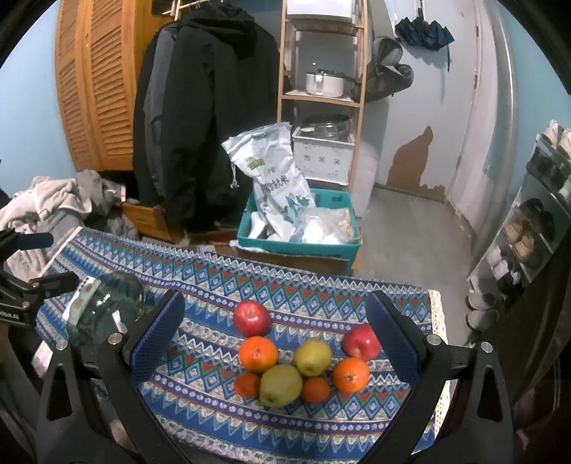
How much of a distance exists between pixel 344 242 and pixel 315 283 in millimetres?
199

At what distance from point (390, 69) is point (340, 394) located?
2.941 feet

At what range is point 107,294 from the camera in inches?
16.65

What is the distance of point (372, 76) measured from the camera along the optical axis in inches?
23.43

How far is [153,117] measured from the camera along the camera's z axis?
21.79 inches

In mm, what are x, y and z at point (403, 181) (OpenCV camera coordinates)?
(992, -389, 1490)

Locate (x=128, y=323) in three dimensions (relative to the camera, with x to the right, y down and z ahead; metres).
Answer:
(-0.328, 0.207, 0.377)

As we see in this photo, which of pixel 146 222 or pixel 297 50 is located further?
pixel 146 222

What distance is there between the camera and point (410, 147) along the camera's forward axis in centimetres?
130.8

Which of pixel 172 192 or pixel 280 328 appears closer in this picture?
pixel 280 328

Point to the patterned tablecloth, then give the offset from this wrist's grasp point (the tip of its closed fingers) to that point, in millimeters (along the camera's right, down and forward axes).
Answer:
(199, 271), offset (-176, 57, 346)

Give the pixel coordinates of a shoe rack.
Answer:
[535,228]

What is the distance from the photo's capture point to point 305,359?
30.9 cm

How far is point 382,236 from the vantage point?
1.16 m

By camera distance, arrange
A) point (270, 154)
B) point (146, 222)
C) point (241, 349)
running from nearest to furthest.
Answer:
point (241, 349) < point (270, 154) < point (146, 222)

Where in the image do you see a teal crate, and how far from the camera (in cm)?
(296, 228), 66.0 cm

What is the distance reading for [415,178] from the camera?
1.44 meters

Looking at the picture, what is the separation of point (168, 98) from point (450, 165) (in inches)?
72.96

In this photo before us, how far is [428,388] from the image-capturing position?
4.1cm

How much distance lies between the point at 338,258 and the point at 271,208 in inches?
9.78
